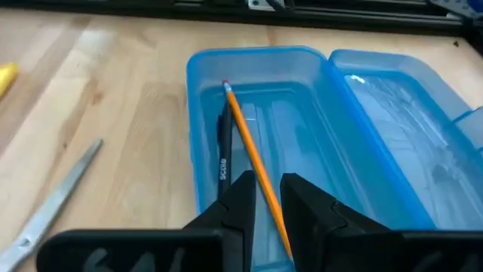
- the scissors seen at (20, 249) lateral offset from jaws: 0.152 m to the left.
- the black pen seen at (225, 119) offset left or right of the gripper: 0.028 m to the left.
- end-effector offset to the orange pencil seen at (274, 206): 0.012 m to the right, 0.056 m down, 0.056 m forward.
- forward reach from the jaw tips to the scissors seen at (20, 249): 0.022 m.
- lens-to-black pen seen at (225, 119) distance: 0.223 m.
